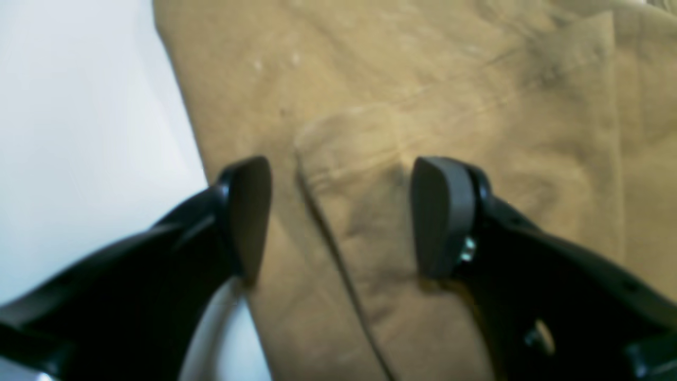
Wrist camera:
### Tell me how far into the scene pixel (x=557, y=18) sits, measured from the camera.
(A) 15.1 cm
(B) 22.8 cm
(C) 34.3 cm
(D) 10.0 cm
A

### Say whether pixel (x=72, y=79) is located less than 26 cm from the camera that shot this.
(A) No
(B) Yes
B

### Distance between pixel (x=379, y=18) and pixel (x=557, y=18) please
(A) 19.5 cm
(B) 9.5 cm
B

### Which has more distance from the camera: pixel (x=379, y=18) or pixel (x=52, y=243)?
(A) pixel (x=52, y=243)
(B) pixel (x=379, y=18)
B

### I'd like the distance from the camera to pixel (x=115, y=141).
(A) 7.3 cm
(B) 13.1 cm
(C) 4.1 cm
B

